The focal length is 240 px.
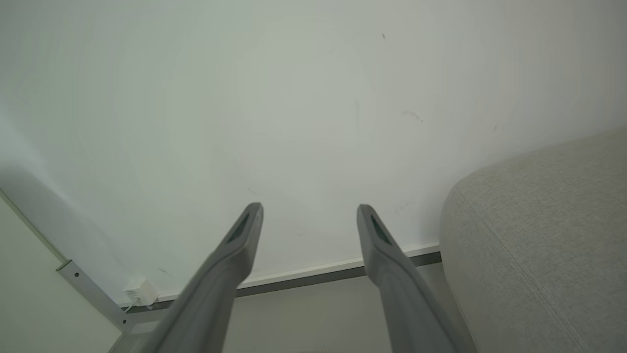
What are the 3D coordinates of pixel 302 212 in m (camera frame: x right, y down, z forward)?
(-0.026, 0.044, 0.662)

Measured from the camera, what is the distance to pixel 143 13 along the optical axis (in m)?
0.47

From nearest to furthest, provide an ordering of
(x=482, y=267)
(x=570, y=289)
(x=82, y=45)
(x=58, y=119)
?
(x=570, y=289) → (x=482, y=267) → (x=82, y=45) → (x=58, y=119)

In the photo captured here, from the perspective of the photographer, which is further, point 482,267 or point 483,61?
point 483,61

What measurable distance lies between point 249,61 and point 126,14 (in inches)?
10.85

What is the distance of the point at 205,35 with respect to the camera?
1.568 ft

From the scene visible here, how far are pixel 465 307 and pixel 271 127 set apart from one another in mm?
526

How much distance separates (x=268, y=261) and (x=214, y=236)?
0.19 metres

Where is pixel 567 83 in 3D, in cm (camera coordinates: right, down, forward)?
(50.5, -22.3, 43.6)

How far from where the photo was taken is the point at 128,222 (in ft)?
2.50

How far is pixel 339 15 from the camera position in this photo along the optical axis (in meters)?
0.44

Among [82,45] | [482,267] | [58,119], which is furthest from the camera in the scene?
[58,119]

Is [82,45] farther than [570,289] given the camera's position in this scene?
Yes

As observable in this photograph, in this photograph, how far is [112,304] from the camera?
2.503 ft

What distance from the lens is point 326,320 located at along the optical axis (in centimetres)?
66.5

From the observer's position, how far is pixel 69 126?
61.8cm

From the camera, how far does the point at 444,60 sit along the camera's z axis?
0.45 metres

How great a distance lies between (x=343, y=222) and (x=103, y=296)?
2.647ft

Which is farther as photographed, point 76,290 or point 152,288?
point 152,288

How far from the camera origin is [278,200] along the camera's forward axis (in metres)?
0.65

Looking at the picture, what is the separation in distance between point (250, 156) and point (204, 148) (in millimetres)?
118

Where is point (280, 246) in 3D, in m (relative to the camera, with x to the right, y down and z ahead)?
(-0.098, 0.155, 0.734)

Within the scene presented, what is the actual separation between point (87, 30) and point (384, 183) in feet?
2.50
